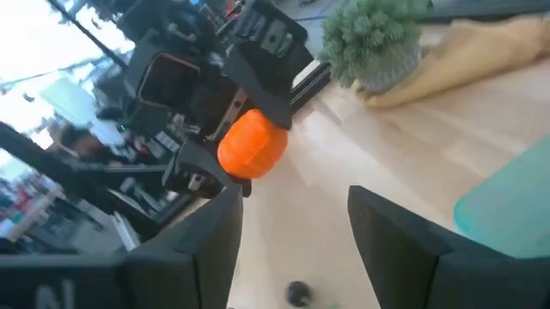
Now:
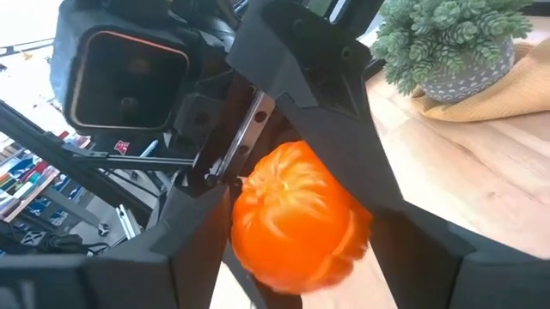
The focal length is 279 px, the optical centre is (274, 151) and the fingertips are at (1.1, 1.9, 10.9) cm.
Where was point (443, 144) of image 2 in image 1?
[379, 125]
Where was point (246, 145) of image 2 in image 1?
[229, 121]
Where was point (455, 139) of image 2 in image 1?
[388, 120]
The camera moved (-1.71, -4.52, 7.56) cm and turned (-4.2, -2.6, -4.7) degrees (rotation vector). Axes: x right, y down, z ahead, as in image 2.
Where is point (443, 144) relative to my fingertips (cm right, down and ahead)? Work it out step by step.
Same point in image 1: (379, 125)
Lens distortion: small
With the camera's turn undone = (379, 125) rotated by (4.2, 2.6, 4.7) degrees = (397, 113)
Disparity in x = 397 - 443 = -46 px
Pixels from centre = 397 - 274 = 123 px
Depth = (focal length * move right - pixels from centre * move ahead) / disparity = (279 * (-1.71) - 123 * 7.56) / (-46) = (-477.09 - 929.88) / (-46) = -1406.97 / (-46) = 30.6 cm
Right of the camera ~ 18.7 cm
Down from the camera ~ -0.8 cm
Offset = (right, down, depth) - fingertips = (18.7, -0.8, 30.6) - (1.1, 1.9, 10.9) = (17.6, -2.7, 19.7) cm
Between the fingers? no
